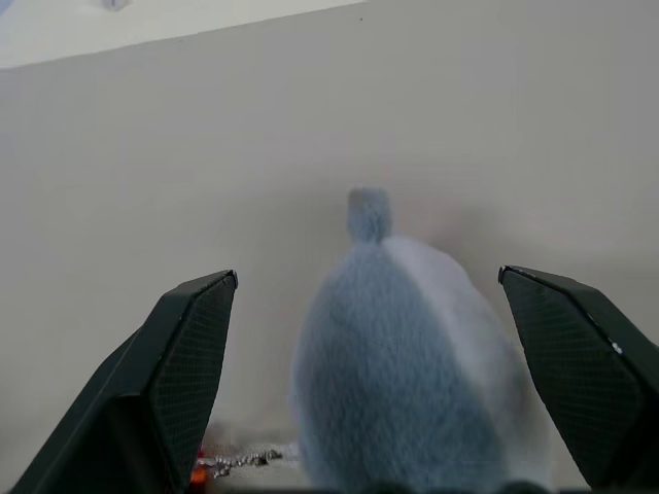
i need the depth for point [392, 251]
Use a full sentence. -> Along the camera's viewing axis, point [392, 251] is 0.11 m out.
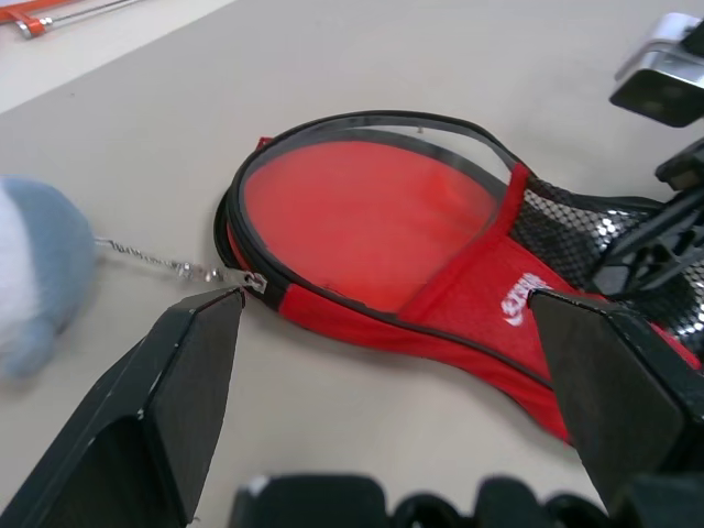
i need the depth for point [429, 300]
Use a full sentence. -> Along the camera's viewing axis, point [429, 300] is 0.21 m out.
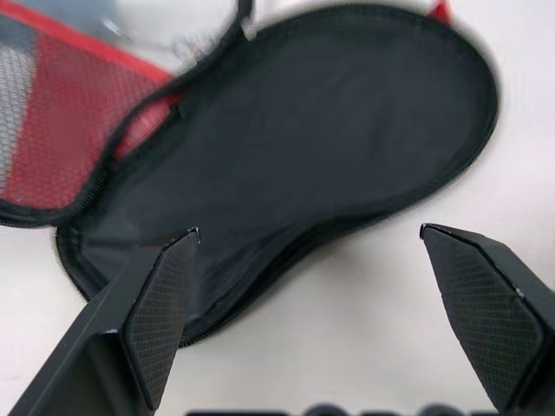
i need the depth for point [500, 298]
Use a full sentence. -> Along the camera's viewing axis, point [500, 298] is 0.07 m out.
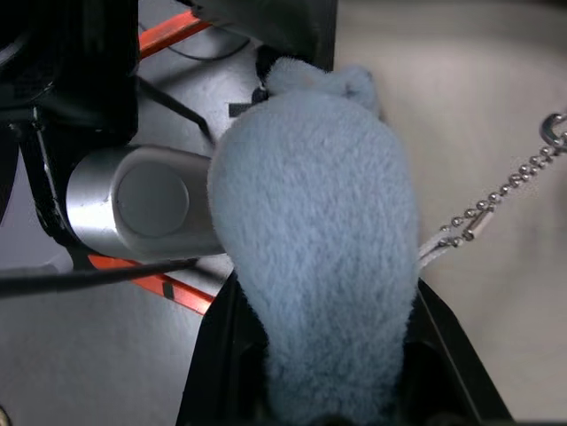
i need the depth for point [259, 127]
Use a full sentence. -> Along the camera's viewing axis, point [259, 127] is 0.07 m out.
